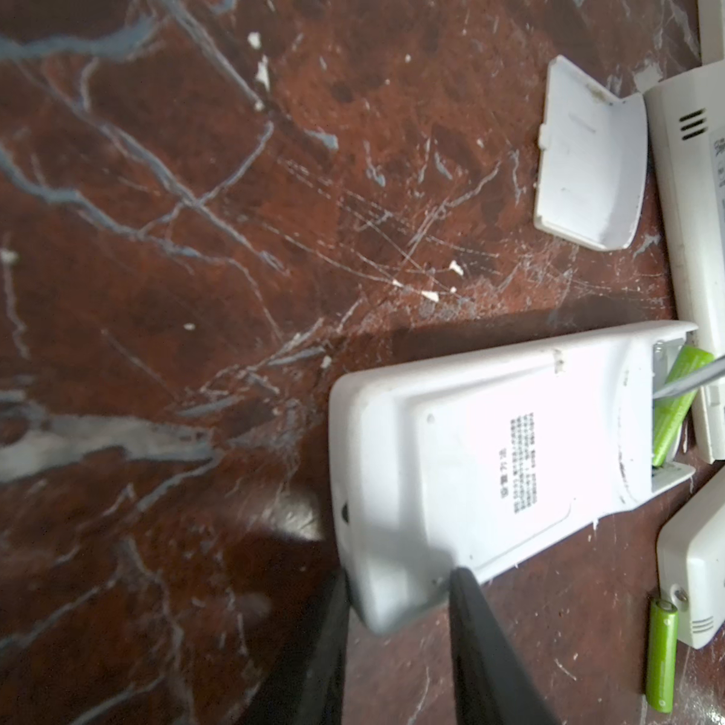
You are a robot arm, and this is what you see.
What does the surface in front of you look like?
It is a shiny reddish-brown, marble-like surface with grey veins and small white specks.
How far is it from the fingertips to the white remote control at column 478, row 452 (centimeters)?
3.7 cm
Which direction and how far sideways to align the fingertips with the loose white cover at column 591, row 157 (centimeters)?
6.7 cm right
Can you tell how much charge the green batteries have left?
No, a photo can't show that.
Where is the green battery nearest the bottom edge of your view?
It is lying next to a white plastic device at the lower right.
